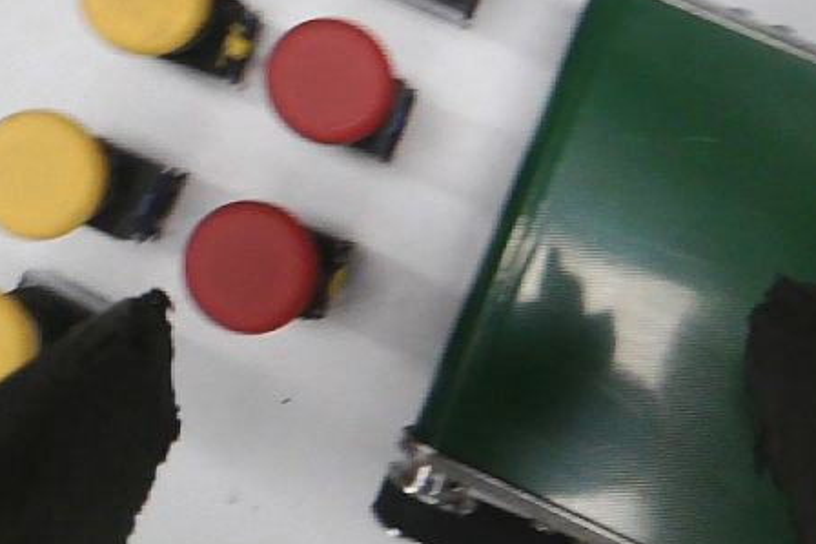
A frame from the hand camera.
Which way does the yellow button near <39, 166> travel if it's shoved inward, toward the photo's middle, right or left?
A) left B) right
B
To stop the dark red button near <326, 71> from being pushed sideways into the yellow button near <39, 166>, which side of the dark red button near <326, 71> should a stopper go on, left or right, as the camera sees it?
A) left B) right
A
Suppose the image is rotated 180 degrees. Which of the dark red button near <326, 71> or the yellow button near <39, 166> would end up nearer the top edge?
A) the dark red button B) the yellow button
B
